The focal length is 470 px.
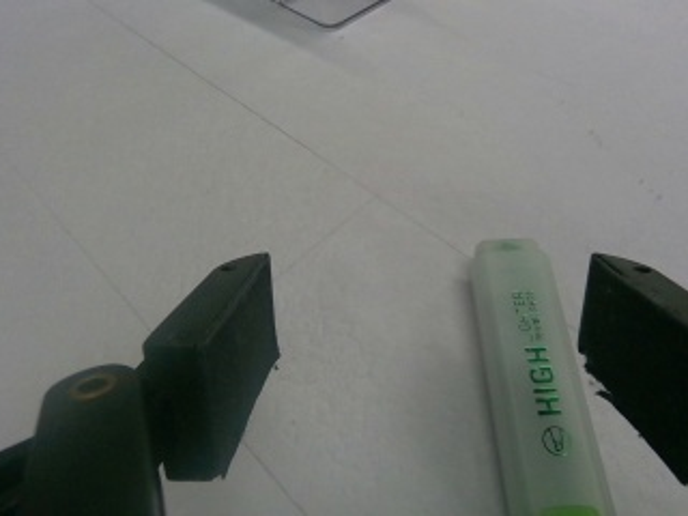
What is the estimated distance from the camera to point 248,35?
0.851ft

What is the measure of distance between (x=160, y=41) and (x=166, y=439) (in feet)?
0.825

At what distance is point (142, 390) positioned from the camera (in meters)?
0.068

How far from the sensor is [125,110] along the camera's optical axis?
0.231 metres

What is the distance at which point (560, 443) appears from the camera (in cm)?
11.3

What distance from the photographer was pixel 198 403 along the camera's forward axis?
0.070m

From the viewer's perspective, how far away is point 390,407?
0.451 feet

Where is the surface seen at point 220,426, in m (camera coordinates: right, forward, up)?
(-0.019, 0.074, -0.026)

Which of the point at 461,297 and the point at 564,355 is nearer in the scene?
the point at 564,355

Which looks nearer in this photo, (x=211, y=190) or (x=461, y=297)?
(x=461, y=297)

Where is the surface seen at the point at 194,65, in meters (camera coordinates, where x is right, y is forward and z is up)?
(-0.076, 0.247, 0.099)

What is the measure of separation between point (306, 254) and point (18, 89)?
18.9cm

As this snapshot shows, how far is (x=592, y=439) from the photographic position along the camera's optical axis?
0.374ft

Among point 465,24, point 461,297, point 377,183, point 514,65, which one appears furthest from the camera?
point 465,24

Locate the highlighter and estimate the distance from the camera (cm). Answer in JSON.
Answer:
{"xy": [534, 377], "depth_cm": 12.3}

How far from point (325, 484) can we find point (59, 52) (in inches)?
10.58

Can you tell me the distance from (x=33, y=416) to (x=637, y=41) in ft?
0.988

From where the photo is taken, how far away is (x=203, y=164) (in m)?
0.204
